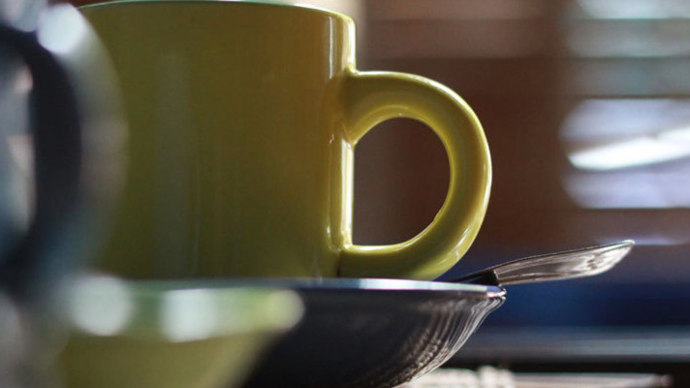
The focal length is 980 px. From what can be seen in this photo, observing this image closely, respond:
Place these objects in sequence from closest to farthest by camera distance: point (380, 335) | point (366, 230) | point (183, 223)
point (380, 335)
point (183, 223)
point (366, 230)

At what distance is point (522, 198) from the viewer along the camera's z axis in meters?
2.58

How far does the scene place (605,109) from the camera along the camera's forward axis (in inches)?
103

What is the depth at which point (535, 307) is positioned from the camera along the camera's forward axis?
221 centimetres

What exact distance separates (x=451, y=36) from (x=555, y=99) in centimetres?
32

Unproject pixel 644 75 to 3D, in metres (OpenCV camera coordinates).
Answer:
(0.79, -0.31, 2.62)

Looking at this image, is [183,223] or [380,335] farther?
[183,223]

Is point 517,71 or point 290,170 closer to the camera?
point 290,170

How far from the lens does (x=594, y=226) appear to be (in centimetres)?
256

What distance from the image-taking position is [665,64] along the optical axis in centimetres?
263

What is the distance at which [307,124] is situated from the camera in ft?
1.23

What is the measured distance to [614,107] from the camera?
2.62 meters

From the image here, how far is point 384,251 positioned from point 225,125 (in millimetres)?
82

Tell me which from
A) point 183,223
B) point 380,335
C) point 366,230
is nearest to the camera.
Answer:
point 380,335

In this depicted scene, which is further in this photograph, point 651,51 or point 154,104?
point 651,51

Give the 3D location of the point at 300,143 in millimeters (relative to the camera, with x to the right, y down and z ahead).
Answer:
(-17, -19, 371)

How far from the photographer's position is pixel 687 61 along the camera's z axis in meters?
2.62

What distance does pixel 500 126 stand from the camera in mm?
2622

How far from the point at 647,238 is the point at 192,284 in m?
2.42

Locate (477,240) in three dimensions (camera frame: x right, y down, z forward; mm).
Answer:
(344, 120, 2570)

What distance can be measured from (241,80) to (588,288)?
6.64 ft

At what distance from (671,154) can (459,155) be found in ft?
7.70

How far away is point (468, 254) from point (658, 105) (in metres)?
0.68
